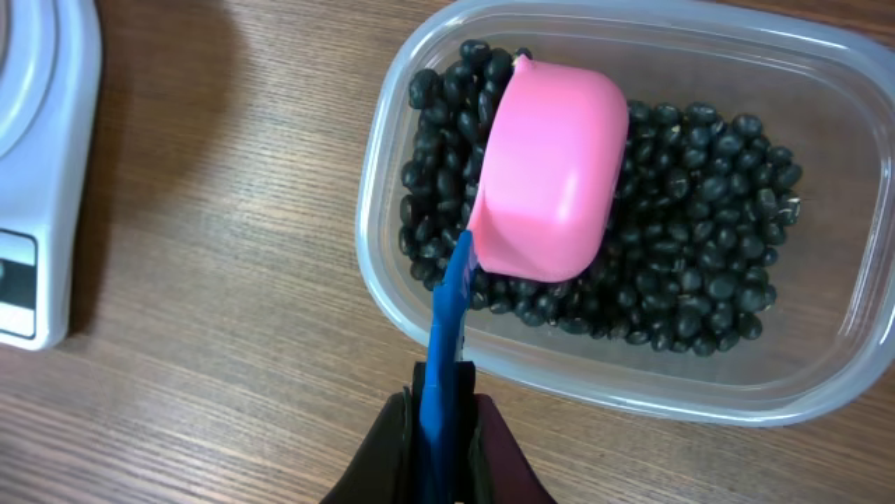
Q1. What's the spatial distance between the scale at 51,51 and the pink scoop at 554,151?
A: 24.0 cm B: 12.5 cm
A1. A: 24.0 cm

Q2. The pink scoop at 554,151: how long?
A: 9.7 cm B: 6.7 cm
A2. B: 6.7 cm

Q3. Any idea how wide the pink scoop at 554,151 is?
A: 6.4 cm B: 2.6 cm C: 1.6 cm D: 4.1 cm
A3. D: 4.1 cm

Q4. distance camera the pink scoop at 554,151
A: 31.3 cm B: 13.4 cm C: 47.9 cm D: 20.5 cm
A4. B: 13.4 cm

